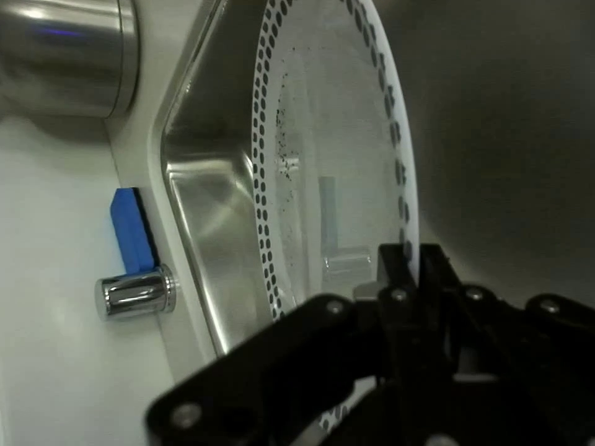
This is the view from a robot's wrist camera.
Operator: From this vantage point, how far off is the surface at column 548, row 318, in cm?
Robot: 11
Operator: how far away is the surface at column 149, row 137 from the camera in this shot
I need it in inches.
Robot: 20
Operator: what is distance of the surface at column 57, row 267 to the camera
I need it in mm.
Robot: 499
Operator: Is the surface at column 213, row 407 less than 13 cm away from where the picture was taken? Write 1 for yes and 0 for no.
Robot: 1
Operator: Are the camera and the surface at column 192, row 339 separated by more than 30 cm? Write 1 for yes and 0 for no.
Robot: 1
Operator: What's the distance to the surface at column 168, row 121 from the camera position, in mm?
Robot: 496
